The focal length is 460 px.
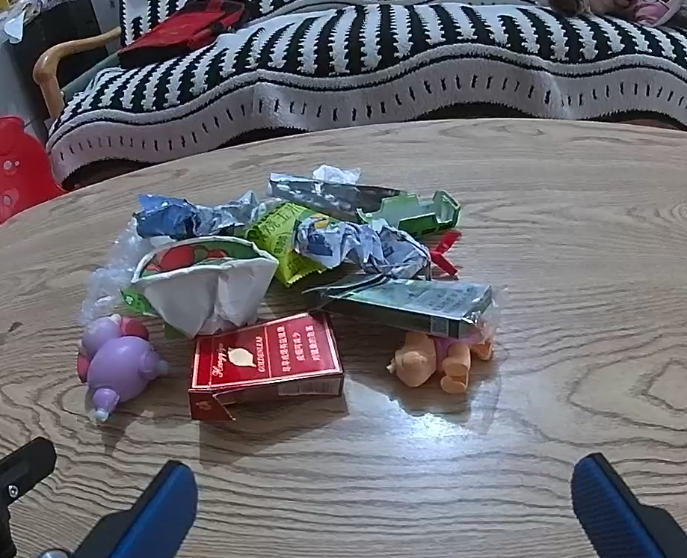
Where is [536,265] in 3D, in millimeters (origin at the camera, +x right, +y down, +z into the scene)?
(141, -13, 316)

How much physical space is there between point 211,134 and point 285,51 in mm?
231

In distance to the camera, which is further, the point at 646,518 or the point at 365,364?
the point at 365,364

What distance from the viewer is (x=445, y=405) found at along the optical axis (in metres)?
0.245

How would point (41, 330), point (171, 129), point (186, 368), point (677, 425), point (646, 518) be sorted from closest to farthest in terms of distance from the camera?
point (646, 518)
point (677, 425)
point (186, 368)
point (41, 330)
point (171, 129)

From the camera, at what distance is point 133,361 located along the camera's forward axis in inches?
10.85

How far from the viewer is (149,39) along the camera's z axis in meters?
1.025

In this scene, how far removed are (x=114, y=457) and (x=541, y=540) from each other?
25.7 cm

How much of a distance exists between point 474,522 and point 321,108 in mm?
824

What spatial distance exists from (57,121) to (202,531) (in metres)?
1.110

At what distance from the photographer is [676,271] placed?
28.8cm

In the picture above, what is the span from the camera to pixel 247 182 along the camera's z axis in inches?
18.83

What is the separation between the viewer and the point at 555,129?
475 millimetres

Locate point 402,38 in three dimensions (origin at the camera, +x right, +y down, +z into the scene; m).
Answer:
(0.104, -0.475, 0.807)

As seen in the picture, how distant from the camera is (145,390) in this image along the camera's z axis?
0.292 meters

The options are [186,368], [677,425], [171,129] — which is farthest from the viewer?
[171,129]

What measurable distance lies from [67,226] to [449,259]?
1.560 ft

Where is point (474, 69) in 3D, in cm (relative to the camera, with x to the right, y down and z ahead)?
(24.1, -41.1, 79.7)

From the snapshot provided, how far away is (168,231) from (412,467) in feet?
0.698

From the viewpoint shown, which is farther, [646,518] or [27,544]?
[27,544]

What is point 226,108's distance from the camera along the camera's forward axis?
882 mm

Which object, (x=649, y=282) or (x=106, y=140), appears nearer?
(x=649, y=282)

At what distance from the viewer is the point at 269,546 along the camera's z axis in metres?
0.201
